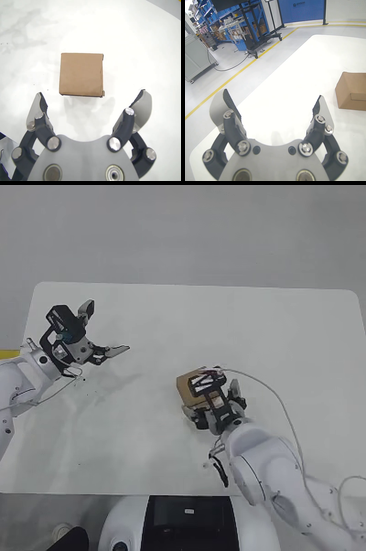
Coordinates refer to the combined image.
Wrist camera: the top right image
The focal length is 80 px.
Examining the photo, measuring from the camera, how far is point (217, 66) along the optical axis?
8.113ft

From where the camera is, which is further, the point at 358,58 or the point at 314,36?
the point at 314,36

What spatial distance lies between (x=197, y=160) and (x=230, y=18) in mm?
2692

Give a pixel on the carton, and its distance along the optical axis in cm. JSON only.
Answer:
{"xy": [358, 91], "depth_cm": 19.4}

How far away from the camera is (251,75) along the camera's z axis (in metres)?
1.622

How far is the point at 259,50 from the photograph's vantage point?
234.7cm

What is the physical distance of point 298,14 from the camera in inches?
104.38

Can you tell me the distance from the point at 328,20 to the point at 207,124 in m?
3.735

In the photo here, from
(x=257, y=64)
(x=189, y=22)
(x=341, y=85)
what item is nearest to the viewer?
(x=341, y=85)

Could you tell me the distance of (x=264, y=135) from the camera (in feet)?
0.825

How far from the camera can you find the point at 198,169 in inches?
8.55

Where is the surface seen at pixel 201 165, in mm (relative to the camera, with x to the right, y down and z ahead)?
(-231, 231, 226)

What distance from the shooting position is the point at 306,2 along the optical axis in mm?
2252

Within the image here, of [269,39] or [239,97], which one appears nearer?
[239,97]

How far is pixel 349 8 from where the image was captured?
1808 millimetres

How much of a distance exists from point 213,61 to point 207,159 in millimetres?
3090

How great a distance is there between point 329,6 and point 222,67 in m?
3.325

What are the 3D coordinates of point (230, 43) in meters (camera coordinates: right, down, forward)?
(-2.130, -2.232, 3.908)
